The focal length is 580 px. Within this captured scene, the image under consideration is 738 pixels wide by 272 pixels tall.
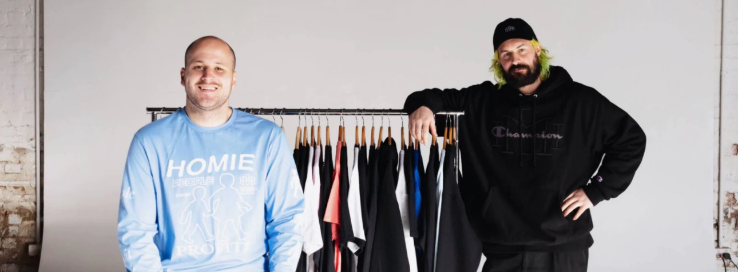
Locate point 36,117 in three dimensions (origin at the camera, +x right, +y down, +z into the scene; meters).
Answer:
(-2.41, -0.13, 4.19)

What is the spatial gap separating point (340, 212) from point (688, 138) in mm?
2963

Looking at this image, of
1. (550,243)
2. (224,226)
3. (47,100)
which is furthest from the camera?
(47,100)

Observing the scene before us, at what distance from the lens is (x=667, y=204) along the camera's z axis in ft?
13.8

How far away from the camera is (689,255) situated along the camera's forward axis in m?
4.21

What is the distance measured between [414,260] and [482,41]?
2126 mm

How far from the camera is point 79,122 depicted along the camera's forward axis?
4.12m

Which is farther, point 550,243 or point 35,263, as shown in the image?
point 35,263

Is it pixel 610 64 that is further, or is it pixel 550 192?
pixel 610 64

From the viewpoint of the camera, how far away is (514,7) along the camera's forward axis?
4.20 metres

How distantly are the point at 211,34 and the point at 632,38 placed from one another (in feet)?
10.0

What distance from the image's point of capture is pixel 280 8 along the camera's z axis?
164 inches

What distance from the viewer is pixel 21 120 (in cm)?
421

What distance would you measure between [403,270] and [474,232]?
345mm

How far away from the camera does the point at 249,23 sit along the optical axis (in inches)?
164

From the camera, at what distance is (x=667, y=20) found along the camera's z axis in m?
4.21

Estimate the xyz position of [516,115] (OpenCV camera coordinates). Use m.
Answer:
(0.63, -0.09, 2.45)

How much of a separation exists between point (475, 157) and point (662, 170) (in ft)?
7.90

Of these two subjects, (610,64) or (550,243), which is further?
(610,64)

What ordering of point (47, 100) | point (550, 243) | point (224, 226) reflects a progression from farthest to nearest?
point (47, 100)
point (550, 243)
point (224, 226)

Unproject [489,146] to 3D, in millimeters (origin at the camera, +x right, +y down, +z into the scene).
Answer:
(514, 45, 2466)

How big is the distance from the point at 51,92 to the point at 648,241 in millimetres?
4428

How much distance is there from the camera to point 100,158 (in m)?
4.14
